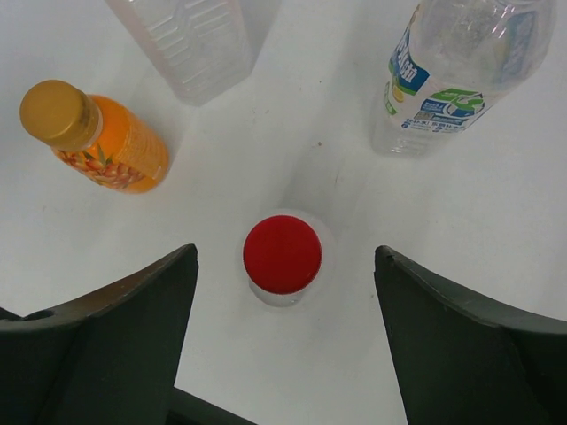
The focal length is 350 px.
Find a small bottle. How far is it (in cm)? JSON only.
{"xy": [89, 130], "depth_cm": 22.1}
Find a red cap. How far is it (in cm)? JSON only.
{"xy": [282, 247], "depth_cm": 13.8}
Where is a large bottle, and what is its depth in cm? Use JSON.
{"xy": [465, 52], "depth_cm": 16.9}
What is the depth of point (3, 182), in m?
0.327
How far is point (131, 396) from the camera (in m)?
0.090
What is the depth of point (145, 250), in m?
0.315
